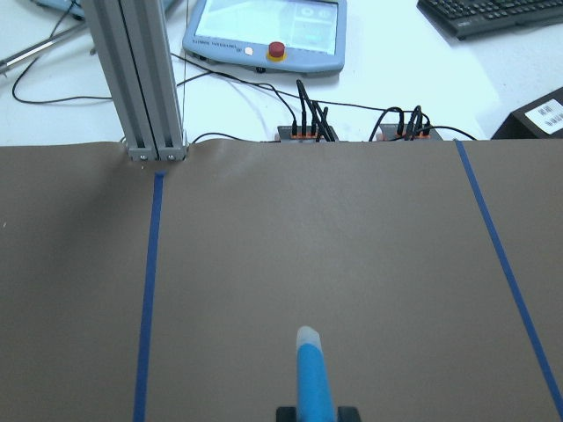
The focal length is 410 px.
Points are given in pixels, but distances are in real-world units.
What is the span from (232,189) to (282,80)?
336 mm

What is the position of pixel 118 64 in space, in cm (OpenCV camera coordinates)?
(-15.3, -13.6, 38.0)

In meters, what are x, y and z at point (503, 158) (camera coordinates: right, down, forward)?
(0.304, -0.070, 0.556)

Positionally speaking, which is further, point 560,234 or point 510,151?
point 510,151

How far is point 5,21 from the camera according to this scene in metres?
0.77

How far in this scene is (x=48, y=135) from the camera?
2.118 feet

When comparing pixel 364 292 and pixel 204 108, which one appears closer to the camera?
pixel 364 292

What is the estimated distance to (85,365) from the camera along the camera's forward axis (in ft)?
1.24

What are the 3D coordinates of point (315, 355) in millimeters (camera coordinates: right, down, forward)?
(18, 77, 214)

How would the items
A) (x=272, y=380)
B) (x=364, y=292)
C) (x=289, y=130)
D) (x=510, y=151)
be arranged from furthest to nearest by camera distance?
(x=289, y=130) → (x=510, y=151) → (x=364, y=292) → (x=272, y=380)

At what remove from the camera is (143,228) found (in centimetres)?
45.6

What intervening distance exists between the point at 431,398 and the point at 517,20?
850mm

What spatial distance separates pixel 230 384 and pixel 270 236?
0.533ft

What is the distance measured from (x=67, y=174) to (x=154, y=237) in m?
0.14

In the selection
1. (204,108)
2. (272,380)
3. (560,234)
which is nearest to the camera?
(272,380)

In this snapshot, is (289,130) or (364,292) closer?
(364,292)

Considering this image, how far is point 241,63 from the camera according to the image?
28.73 inches

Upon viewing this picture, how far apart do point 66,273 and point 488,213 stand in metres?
0.49

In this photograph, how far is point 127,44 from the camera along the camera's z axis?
0.36 m

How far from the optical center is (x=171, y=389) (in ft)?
1.23

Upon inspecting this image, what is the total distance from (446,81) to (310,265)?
542mm

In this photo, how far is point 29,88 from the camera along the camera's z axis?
69.1cm

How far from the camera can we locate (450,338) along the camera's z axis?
42.0 centimetres
